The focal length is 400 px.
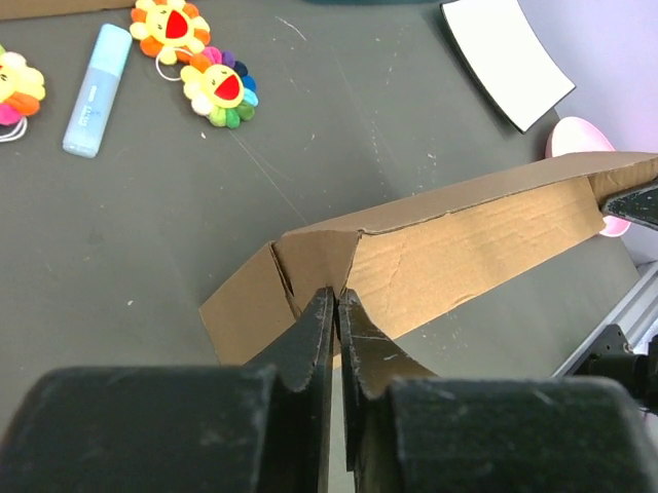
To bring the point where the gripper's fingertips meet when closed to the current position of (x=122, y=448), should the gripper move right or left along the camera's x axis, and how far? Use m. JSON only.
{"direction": "left", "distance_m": 0.017}

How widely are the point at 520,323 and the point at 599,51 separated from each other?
0.475m

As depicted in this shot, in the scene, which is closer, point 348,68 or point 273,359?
point 273,359

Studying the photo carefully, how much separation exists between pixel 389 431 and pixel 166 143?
36.3cm

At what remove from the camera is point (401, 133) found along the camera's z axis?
19.04 inches

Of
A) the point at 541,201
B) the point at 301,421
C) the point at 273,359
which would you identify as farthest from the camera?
the point at 541,201

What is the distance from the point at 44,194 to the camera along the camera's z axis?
294mm

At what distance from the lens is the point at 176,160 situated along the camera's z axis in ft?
1.139

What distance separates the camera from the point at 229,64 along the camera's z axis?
0.370 meters

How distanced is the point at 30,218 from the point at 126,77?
14.5cm

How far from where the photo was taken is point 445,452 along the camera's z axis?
3.0cm

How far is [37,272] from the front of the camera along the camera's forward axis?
0.919ft

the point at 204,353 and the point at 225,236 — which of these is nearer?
the point at 204,353

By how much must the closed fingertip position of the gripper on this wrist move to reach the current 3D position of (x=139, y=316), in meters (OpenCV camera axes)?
(-0.149, 0.034, 0.154)

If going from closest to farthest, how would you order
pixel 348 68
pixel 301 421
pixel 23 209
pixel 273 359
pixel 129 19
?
pixel 301 421
pixel 273 359
pixel 23 209
pixel 129 19
pixel 348 68

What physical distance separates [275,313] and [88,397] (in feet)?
0.557

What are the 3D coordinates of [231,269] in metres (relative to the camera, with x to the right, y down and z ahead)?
(-0.088, 0.019, 0.346)

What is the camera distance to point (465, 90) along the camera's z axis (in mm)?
564

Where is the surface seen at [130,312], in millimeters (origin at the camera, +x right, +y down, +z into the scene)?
(-154, 49, 301)

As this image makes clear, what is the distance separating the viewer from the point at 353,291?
14.2cm

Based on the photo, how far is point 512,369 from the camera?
0.470m

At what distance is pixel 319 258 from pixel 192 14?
0.333 m

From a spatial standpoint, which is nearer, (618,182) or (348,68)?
(618,182)

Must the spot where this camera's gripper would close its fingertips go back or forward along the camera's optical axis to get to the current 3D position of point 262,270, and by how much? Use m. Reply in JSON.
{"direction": "forward", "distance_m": 0.051}

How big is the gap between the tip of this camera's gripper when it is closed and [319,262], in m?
0.016

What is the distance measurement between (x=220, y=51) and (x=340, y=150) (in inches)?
6.08

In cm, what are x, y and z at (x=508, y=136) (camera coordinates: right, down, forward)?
(25.5, -16.3, 58.5)
